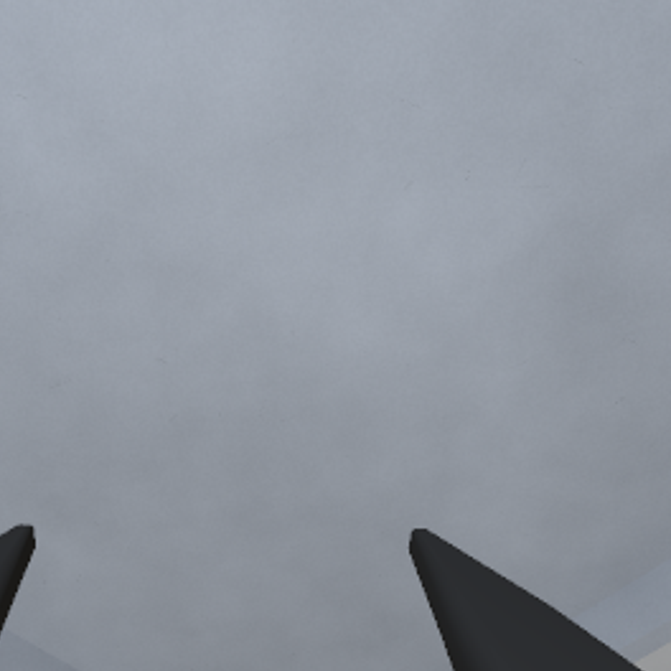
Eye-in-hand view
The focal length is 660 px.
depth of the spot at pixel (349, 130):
14.4 cm.
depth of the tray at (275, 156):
14.3 cm.
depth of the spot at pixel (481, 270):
16.1 cm.
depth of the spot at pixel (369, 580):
19.7 cm.
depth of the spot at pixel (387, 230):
15.4 cm.
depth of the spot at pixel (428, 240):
15.6 cm.
